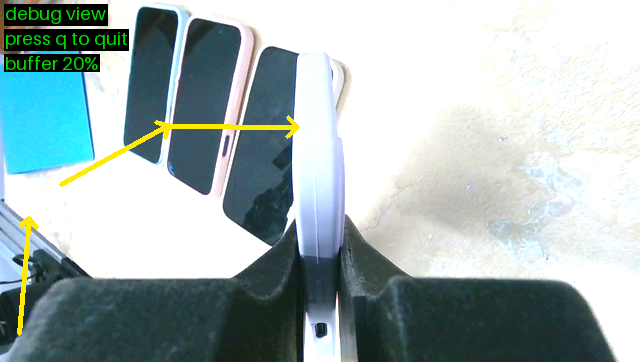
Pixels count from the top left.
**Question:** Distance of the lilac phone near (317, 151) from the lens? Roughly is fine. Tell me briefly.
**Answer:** Roughly 8 cm.

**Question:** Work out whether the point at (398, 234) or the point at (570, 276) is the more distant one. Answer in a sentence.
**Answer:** The point at (398, 234) is the farther one.

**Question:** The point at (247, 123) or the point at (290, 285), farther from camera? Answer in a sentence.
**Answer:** My answer is the point at (247, 123).

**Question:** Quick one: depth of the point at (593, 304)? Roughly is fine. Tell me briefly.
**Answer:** About 17 cm.

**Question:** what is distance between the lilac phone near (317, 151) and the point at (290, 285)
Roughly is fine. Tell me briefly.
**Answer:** Just about 3 cm.

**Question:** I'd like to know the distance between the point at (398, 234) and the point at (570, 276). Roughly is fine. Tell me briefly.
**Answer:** Around 10 cm.

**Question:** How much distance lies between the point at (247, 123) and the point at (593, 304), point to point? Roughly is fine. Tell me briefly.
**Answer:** Around 25 cm.

